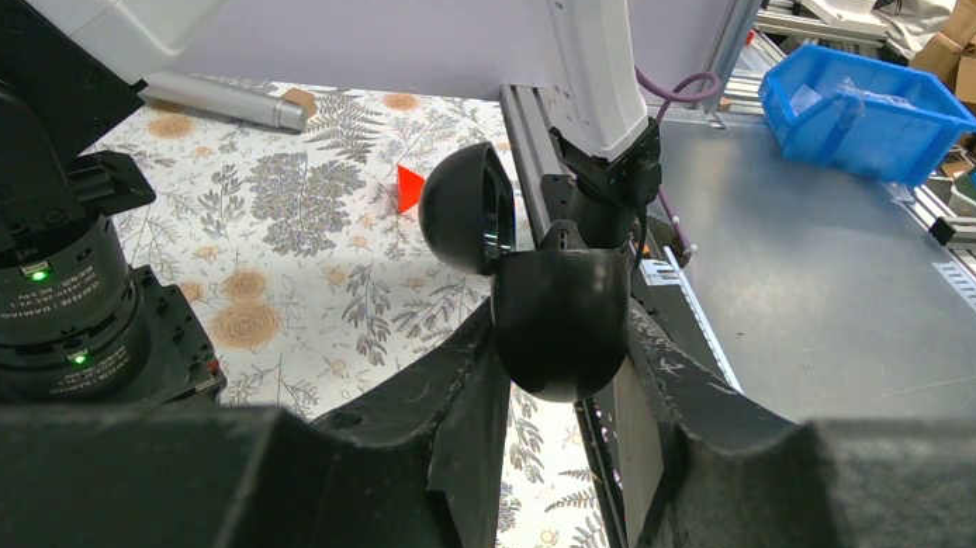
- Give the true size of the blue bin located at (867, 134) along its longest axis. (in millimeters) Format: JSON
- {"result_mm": 263}
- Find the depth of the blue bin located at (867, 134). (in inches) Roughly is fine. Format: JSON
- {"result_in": 31}
